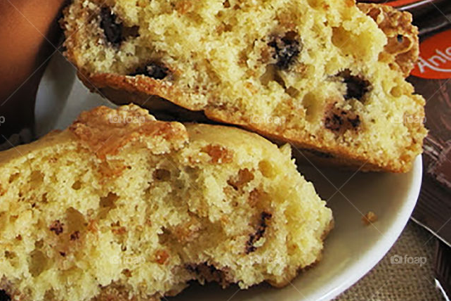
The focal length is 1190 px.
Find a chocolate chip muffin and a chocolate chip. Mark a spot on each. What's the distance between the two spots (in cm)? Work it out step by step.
Chocolate chip muffin: pixel (249, 51), depth: about 24.1 cm
Chocolate chip: pixel (209, 273), depth: about 22.4 cm
Gap in the image plane: about 4.2 cm
Depth gap = 24.1 - 22.4 = 1.7 cm
Straight-line distance = sqrt(gap in the image plane^2 + depth gap^2) = sqrt(4.2^2 + 1.7^2) = 4.5 cm
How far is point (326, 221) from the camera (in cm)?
22.6
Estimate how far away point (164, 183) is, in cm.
22.6
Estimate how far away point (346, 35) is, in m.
0.24
